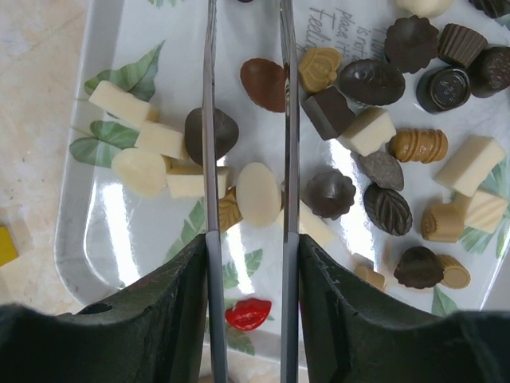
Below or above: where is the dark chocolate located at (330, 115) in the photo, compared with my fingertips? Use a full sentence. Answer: In the photo, the dark chocolate located at (330, 115) is above the fingertips.
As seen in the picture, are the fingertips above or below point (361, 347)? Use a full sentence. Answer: In the picture, the fingertips are above point (361, 347).
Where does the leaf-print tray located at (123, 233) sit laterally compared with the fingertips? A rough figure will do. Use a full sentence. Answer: I need to move sideways to line up with the leaf-print tray, and the move is 4 in left.
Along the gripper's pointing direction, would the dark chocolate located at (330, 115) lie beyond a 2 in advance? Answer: yes
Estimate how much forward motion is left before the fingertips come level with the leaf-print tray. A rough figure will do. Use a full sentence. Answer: The leaf-print tray lies ahead of the gripper tips, along the gripper axis, by 2 in.
